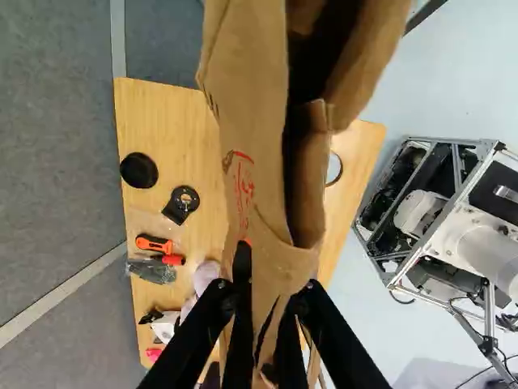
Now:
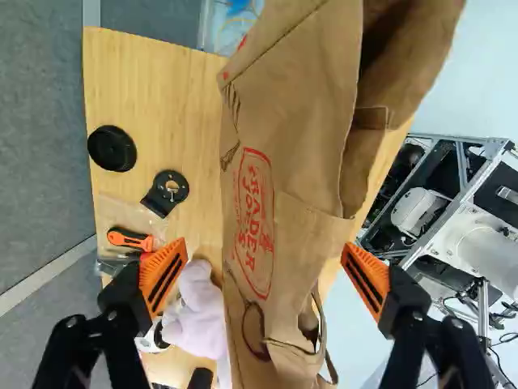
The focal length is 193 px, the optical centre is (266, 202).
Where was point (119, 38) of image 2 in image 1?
[141, 85]
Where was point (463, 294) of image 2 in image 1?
[475, 295]
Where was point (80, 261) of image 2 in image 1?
[114, 263]
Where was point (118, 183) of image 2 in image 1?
[144, 197]
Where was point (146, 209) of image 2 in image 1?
[166, 218]
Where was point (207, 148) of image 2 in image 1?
[212, 166]
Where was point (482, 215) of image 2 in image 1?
[479, 214]
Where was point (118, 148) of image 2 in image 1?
[143, 170]
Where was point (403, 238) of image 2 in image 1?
[408, 240]
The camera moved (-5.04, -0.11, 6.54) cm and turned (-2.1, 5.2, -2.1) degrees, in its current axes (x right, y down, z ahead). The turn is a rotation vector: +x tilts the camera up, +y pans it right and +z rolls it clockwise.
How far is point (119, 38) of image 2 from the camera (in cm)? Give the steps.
In image 1: (141, 85)
Lens distortion: too large to triangulate
Depth by eye ≈ 31.9 cm
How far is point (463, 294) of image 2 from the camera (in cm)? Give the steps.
In image 1: (475, 295)
Lens distortion: too large to triangulate
Depth by eye ≈ 72.1 cm
